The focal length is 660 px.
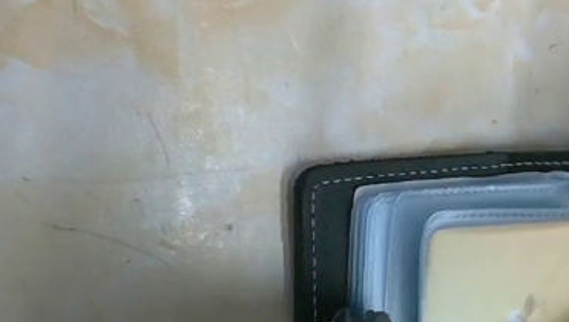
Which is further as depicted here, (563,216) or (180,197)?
(563,216)

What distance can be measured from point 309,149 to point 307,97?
0.035 feet

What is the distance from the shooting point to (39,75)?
0.114 metres

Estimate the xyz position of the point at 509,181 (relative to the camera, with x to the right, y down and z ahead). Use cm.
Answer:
(5.4, 0.5, 15.4)

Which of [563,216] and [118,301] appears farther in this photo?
[563,216]

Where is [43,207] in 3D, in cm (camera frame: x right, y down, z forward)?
(-4.0, 0.8, 11.6)

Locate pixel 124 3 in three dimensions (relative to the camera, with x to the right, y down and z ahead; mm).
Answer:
(-26, -26, 120)

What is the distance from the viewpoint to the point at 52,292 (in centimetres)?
11.8

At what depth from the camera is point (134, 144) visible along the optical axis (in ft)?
0.403

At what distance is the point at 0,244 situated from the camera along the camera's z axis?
11.3 cm

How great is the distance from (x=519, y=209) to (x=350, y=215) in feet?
0.143

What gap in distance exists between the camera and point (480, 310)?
14.5cm

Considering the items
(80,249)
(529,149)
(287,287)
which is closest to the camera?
(80,249)

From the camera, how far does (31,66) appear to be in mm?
113

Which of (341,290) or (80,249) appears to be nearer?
(80,249)

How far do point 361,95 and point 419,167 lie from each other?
0.021 meters

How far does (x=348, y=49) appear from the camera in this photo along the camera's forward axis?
0.144 m

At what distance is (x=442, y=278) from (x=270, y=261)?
0.125ft

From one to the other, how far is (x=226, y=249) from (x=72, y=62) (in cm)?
4.4

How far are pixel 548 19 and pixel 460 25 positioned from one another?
0.109ft

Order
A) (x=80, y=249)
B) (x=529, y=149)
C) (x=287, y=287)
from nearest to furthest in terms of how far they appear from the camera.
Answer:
(x=80, y=249) < (x=287, y=287) < (x=529, y=149)

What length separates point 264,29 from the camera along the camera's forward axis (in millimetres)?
134

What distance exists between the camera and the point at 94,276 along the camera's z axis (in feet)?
0.397
